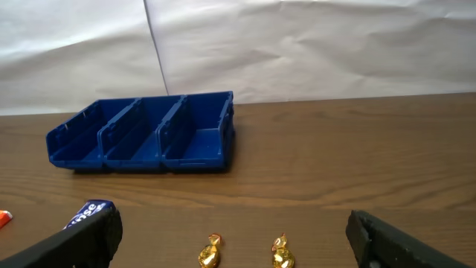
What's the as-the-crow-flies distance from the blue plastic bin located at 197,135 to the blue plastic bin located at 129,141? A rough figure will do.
13cm
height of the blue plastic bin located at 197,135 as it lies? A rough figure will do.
8cm
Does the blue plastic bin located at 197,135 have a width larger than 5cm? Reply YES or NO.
YES
